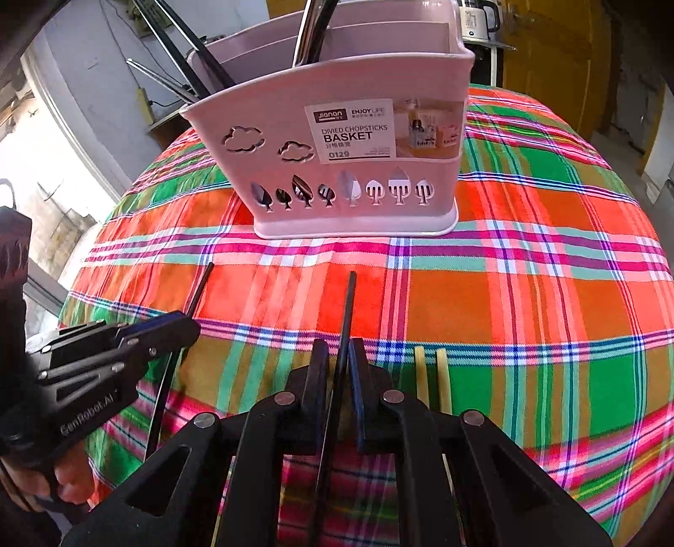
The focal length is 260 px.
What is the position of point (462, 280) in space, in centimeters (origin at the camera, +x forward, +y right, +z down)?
(13.1, 7.0, -0.1)

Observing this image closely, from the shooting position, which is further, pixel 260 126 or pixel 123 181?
pixel 123 181

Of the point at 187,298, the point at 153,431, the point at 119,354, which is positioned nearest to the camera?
the point at 119,354

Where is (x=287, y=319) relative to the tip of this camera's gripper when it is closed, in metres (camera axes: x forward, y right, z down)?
(0.013, -0.027, -0.016)

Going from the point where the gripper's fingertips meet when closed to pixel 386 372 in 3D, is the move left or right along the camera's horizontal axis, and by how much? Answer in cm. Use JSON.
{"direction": "right", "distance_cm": 1.9}

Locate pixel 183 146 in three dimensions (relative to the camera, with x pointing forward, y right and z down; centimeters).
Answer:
(36.9, -28.0, -25.0)

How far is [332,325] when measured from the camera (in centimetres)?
13.5

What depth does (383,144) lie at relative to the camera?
10.9cm

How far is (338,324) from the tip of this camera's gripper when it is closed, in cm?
1.5

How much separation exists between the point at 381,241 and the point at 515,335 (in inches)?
3.75

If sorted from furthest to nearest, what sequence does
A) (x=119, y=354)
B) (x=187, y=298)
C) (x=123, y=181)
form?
(x=123, y=181) → (x=187, y=298) → (x=119, y=354)

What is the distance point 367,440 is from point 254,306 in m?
0.11

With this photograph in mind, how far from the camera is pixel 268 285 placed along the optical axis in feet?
0.52

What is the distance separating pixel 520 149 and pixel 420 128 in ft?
0.52

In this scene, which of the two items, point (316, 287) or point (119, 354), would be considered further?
point (316, 287)

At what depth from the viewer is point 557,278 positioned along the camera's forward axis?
11.3 centimetres

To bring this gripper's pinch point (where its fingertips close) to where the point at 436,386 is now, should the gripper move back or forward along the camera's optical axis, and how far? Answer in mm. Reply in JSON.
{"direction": "back", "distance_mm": 22}

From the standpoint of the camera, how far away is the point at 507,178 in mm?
158

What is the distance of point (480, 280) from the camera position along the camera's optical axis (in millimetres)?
128

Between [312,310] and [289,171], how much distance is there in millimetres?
78

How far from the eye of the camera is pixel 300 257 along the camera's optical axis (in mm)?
163

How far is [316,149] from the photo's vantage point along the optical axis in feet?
0.38

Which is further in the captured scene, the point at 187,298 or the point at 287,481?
the point at 187,298

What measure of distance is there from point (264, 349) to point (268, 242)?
0.08 m

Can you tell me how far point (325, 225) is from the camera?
0.17 metres

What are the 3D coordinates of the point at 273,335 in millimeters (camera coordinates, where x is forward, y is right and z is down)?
(139, -34, 29)

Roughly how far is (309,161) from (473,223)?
10.8cm
